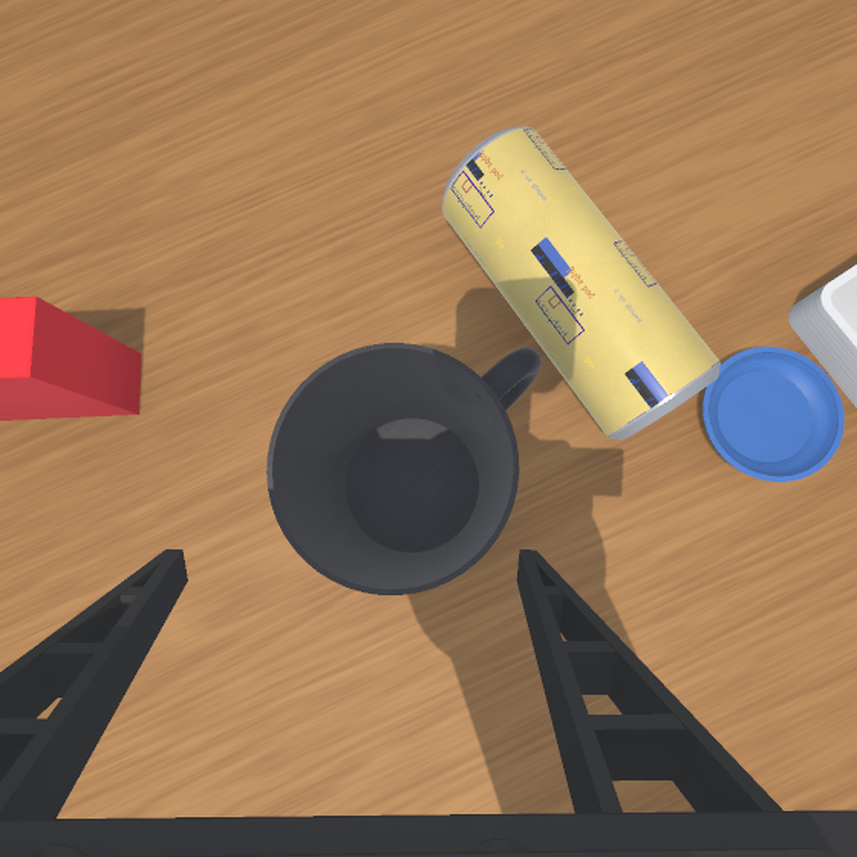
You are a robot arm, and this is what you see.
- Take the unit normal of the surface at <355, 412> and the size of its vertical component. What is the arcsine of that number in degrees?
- 5°
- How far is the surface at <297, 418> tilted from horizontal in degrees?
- 89°
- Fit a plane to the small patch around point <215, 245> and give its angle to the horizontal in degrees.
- 0°
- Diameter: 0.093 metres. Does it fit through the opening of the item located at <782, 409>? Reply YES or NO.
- NO
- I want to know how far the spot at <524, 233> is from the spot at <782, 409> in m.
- 0.145 metres
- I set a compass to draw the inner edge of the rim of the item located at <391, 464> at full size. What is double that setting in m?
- 0.073 metres
